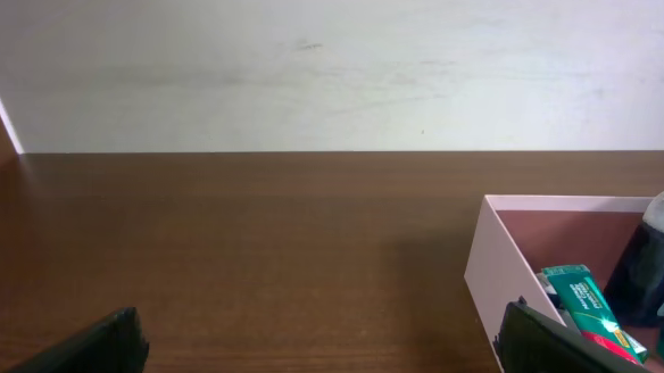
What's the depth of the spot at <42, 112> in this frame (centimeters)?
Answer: Depth: 60.0 centimetres.
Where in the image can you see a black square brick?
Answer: I can't answer that: there isn't a black square brick in the photo.
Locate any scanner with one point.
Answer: I don't see the scanner anywhere in the frame.
